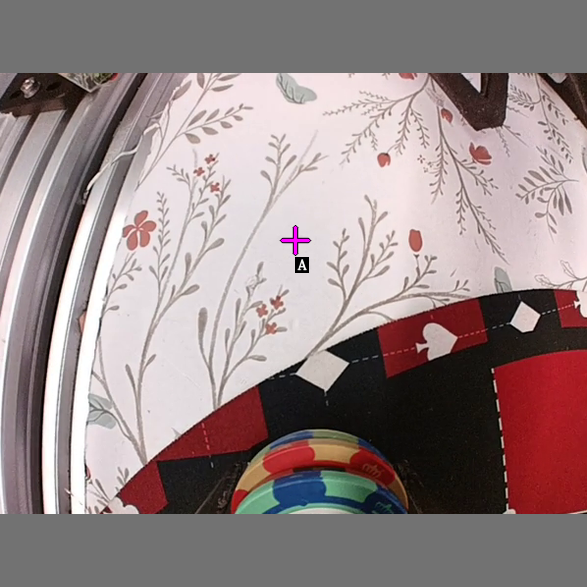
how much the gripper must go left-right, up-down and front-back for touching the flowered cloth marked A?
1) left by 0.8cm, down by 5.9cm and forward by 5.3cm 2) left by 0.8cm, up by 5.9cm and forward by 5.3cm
2
